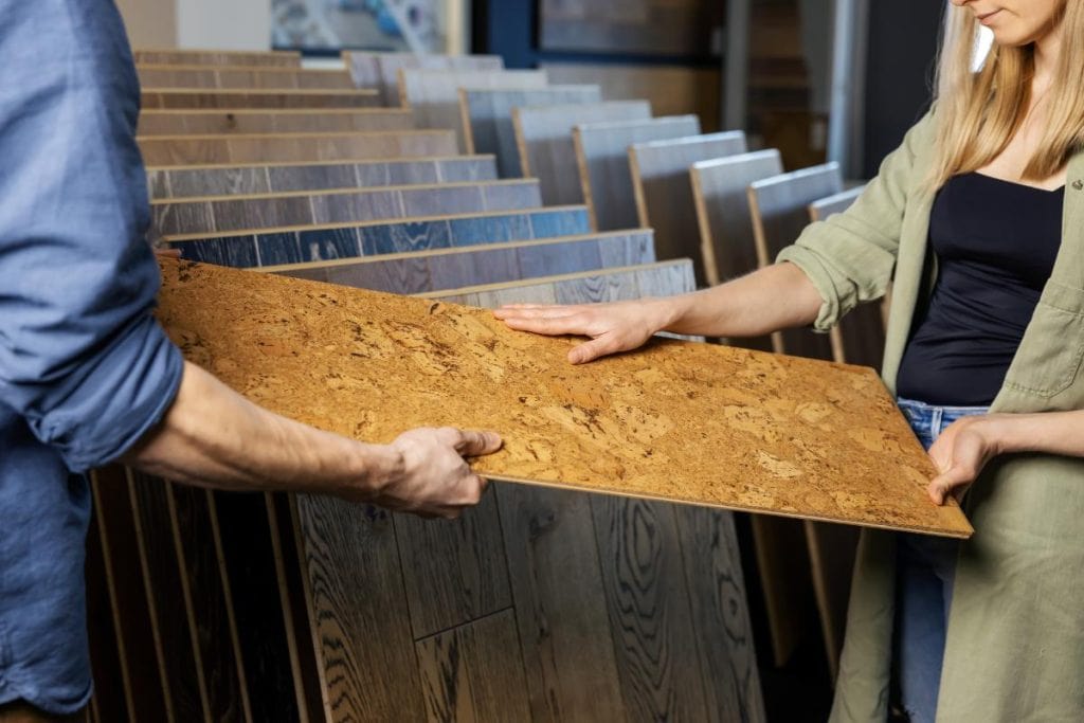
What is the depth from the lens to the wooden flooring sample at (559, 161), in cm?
315.4
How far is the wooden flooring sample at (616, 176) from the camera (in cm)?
309.6
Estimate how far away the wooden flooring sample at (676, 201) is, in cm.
305.9
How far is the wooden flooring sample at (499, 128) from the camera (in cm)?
336.7
